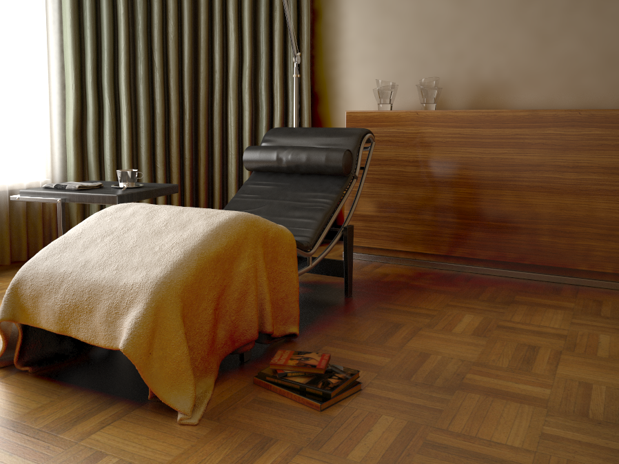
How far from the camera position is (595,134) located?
9.89 feet

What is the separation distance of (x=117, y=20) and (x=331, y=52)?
1.40 metres

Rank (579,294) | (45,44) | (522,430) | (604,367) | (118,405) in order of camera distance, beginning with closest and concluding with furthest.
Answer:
(522,430), (118,405), (604,367), (579,294), (45,44)

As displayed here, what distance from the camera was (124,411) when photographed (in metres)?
1.78

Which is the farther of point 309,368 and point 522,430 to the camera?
point 309,368

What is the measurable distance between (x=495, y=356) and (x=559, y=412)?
1.38ft

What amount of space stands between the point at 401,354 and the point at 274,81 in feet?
7.32

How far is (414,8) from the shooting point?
12.3 feet

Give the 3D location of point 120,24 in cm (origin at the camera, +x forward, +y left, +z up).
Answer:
(349, 112, 122)

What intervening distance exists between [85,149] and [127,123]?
0.32 m

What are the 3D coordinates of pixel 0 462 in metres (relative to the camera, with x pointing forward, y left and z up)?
(1.51, 0.75, -0.56)

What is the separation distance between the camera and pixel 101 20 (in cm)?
347

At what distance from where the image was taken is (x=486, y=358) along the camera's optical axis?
220cm

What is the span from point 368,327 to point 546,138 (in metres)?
1.44

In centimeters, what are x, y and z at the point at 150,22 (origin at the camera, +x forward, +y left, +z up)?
(359, 97, 127)

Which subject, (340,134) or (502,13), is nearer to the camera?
(340,134)

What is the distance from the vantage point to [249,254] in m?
2.07

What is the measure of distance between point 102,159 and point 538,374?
2.73m

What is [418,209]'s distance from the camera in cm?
349

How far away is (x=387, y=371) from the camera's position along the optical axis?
2080 mm

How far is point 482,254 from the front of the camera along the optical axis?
3.37 m

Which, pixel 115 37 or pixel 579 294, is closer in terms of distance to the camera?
pixel 579 294

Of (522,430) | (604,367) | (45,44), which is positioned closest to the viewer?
(522,430)
